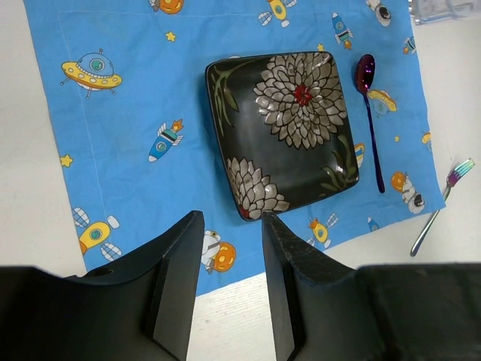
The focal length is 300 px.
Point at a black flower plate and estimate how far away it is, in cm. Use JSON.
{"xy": [279, 113], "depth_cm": 38.4}
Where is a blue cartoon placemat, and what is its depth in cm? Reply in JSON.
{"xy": [122, 63], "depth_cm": 31.9}
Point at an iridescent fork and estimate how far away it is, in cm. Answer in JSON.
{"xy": [467, 165], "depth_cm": 53.8}
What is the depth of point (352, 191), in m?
0.434
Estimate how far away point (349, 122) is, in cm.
43.4
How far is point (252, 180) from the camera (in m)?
0.364
